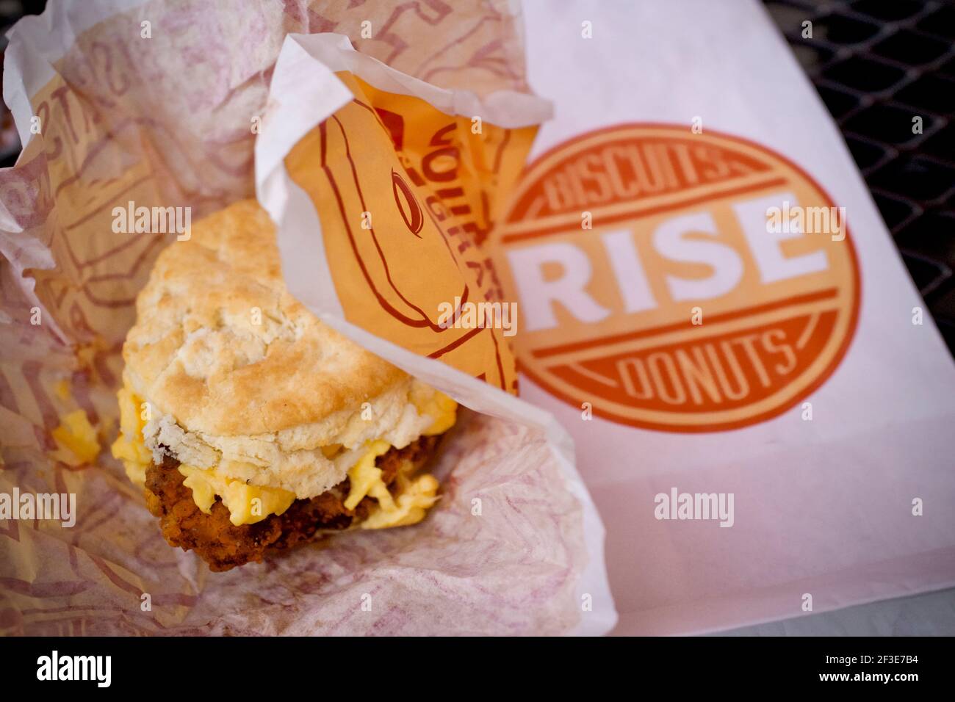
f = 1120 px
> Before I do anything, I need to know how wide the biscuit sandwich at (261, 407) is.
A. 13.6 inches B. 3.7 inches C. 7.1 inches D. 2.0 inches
B
